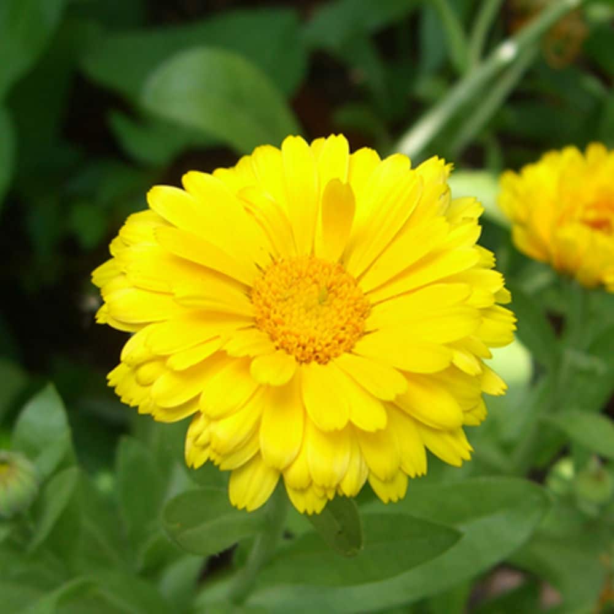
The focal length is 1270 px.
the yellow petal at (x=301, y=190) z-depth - 18.4 centimetres
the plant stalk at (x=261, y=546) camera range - 19.7 centimetres
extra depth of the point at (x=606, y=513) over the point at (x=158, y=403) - 8.5 centimetres
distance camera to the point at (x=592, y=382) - 25.3 centimetres
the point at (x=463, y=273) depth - 18.0 centimetres
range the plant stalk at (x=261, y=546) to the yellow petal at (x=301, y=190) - 5.6 centimetres
